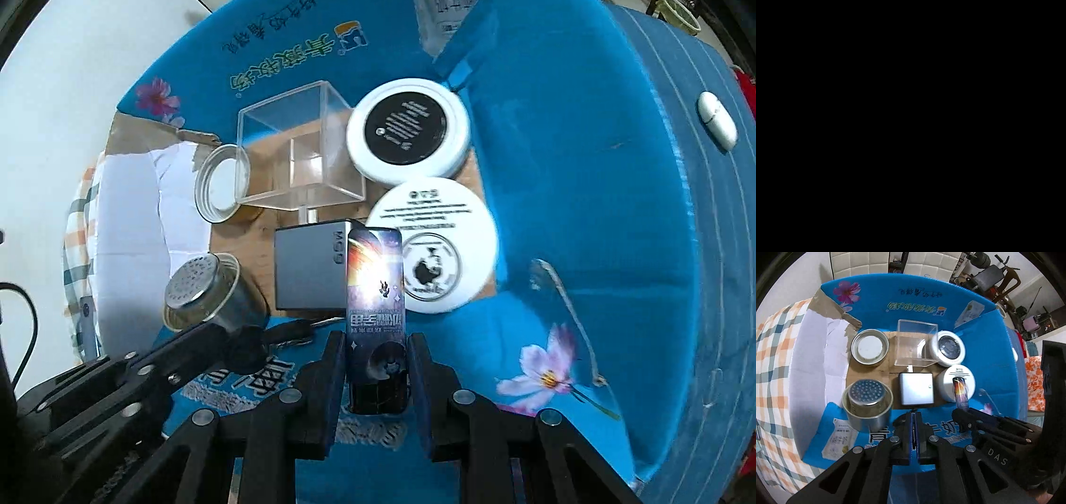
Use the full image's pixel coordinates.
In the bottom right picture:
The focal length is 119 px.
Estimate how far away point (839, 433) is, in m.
0.133
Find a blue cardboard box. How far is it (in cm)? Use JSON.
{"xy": [998, 345], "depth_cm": 17.1}
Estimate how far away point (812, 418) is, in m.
0.118
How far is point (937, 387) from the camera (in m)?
0.202
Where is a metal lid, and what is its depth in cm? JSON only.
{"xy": [869, 348], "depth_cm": 18.0}
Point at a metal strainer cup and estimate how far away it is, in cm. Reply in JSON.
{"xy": [867, 402], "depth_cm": 13.0}
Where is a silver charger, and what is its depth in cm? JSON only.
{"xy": [917, 389], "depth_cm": 18.8}
